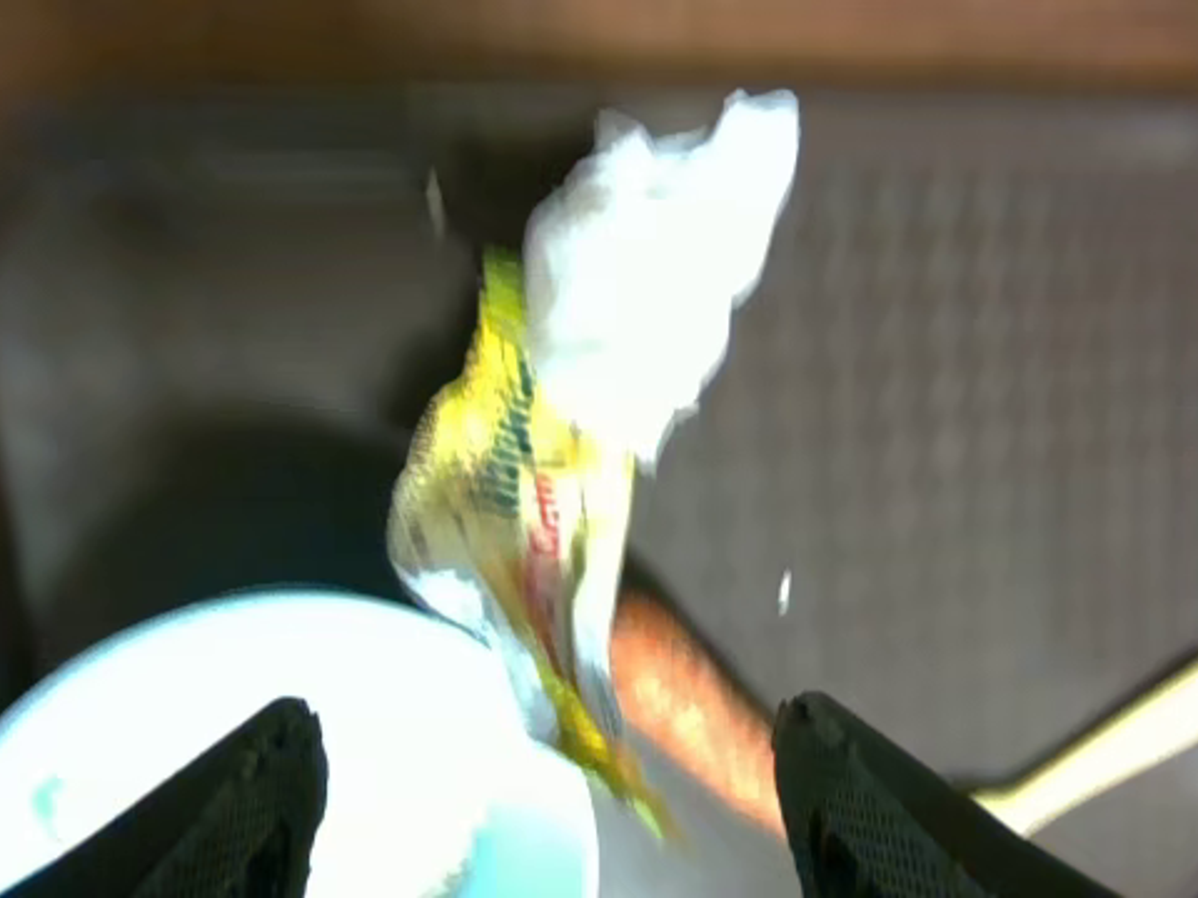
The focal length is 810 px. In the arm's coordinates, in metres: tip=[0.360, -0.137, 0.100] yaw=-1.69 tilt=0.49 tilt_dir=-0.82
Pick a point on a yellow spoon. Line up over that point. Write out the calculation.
Yellow spoon: at (1181, 712)
Spot straight below the gripper: (435, 611)
Offset right in the picture ≈ 0.269 m
Offset up in the picture ≈ -0.069 m
Picture right, in the arm's axes = (cos(yaw), sin(yaw)) = (cos(-1.69), sin(-1.69)) = (-0.119, -0.993)
Picture up, in the arm's axes = (-sin(yaw), cos(yaw)) = (0.993, -0.119)
Move = offset right × picture right + offset up × picture up = 0.269 × (-0.119, -0.993) + (-0.069) × (0.993, -0.119) = (-0.101, -0.259) m
New position = tip + move = (0.360, -0.137) + (-0.101, -0.259) = (0.259, -0.396) m
Length of the move = √((-0.101)² + (-0.259)²) = 0.278 m
Lined up before moving (within 0.02 m)? 0.278 ≥ 0.02, so no
